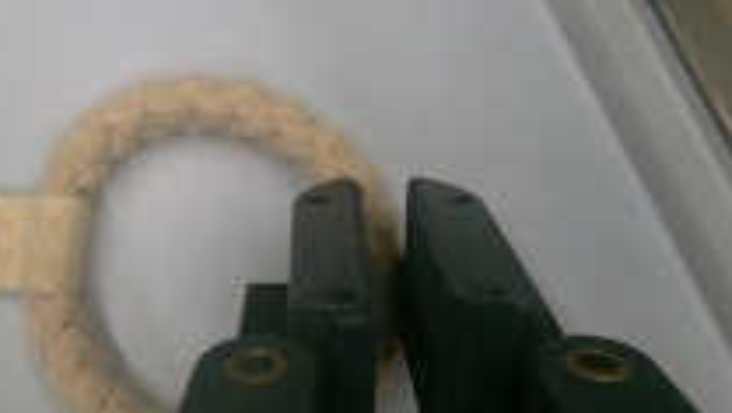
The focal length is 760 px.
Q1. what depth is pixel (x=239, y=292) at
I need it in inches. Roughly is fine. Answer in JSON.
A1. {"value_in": 4}

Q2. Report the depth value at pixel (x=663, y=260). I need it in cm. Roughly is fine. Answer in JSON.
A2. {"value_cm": 12}

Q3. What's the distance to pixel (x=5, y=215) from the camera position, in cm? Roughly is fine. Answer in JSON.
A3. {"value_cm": 10}

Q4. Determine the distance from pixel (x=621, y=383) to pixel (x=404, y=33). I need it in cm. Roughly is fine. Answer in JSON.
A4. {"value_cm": 7}

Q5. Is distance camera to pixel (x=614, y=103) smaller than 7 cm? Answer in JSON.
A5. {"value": false}

